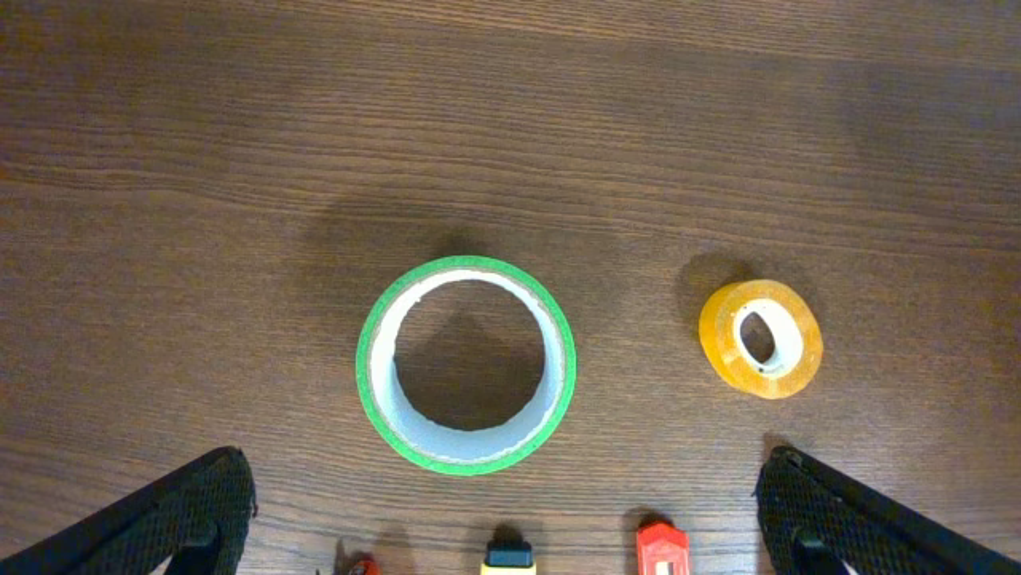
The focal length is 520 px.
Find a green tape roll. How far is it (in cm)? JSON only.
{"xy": [455, 452], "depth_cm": 21.6}
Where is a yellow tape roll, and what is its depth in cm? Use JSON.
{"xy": [774, 377], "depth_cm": 25.0}
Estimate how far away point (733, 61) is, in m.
0.277
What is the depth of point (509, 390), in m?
0.261
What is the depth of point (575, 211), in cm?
26.8
